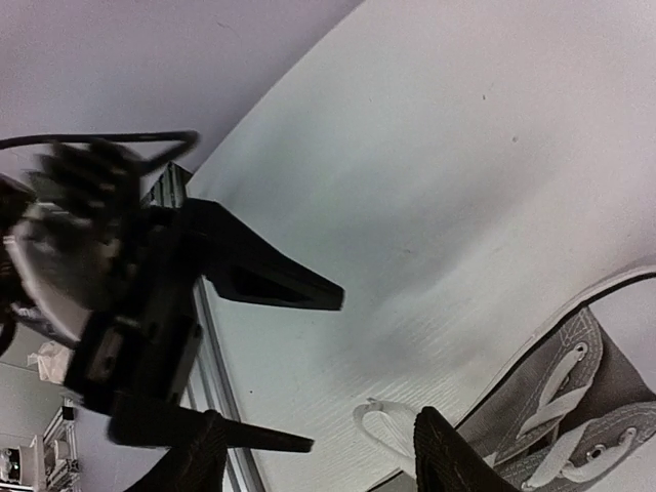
Identify whichever of the spot at pixel (44, 55) and the spot at pixel (115, 136) lies farther from the camera. -> the spot at pixel (115, 136)
Estimate the distance between the camera and the spot at pixel (395, 84). -> approx. 322mm
Is the spot at pixel (404, 444) or the spot at pixel (43, 449) the nearer one? -> the spot at pixel (404, 444)
Tell me how far into the scene the spot at pixel (165, 127) sits, measured from the camera. -> approx. 481mm
